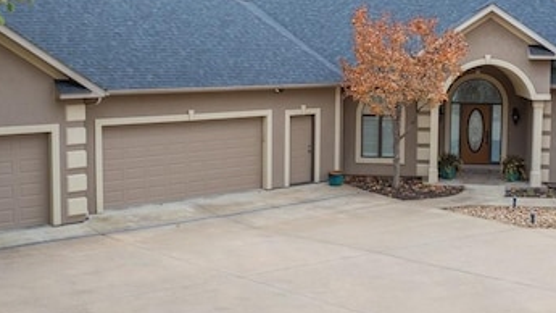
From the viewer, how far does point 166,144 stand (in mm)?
16794

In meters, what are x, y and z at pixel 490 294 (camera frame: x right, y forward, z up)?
(2.94, 10.23, -1.90)

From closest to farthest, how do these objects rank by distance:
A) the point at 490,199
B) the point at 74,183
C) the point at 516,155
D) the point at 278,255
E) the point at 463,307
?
the point at 463,307, the point at 278,255, the point at 74,183, the point at 490,199, the point at 516,155

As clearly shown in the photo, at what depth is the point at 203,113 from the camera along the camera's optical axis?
675 inches

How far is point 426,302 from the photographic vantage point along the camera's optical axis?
9.87 m

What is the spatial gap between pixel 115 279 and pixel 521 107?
551 inches

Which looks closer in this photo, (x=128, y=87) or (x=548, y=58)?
(x=128, y=87)

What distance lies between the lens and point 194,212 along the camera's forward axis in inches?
627

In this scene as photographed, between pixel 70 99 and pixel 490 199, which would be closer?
pixel 70 99

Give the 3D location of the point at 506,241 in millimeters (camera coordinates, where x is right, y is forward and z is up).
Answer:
(4182, 13469, -1543)

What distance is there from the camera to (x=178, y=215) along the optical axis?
15.6 meters

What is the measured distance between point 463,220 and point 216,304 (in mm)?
7207

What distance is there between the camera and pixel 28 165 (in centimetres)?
1428

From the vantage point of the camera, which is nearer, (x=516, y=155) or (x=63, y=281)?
(x=63, y=281)

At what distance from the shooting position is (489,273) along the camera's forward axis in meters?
11.3

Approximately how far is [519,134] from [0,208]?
46.4 feet

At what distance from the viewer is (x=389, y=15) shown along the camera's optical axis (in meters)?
19.7

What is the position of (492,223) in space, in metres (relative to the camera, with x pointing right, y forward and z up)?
(4.37, 15.01, -1.36)

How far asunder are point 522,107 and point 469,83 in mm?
1646

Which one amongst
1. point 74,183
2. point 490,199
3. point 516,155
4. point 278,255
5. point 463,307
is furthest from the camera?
point 516,155

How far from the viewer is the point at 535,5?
22117mm

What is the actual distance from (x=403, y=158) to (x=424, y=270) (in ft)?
26.8

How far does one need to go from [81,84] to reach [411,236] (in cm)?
691
